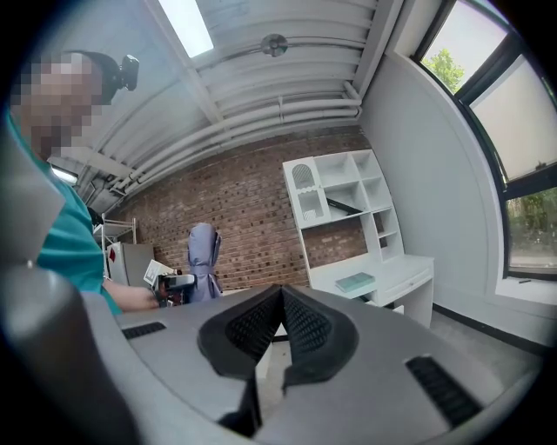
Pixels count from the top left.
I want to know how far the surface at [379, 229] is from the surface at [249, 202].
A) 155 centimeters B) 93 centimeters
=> A) 155 centimeters
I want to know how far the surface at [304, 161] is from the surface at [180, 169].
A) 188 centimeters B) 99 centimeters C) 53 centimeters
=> A) 188 centimeters
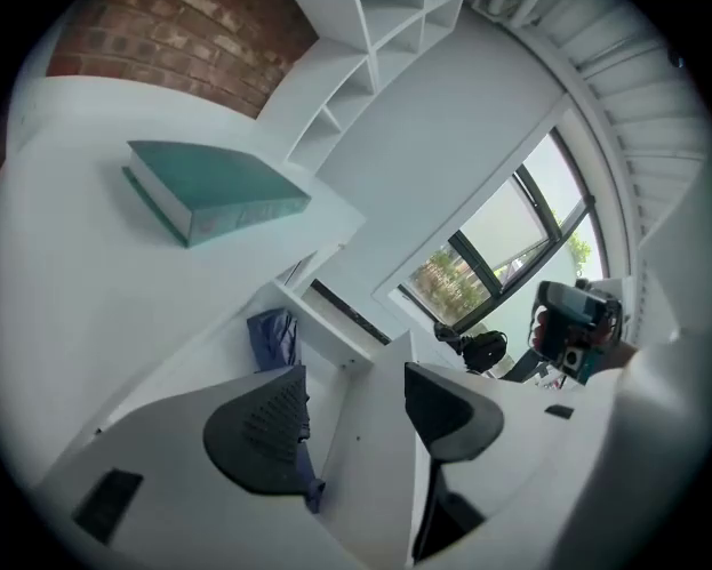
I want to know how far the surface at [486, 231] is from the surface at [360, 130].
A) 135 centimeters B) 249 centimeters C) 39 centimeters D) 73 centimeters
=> A) 135 centimeters
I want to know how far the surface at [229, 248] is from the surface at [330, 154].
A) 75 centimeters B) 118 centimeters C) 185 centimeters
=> B) 118 centimeters
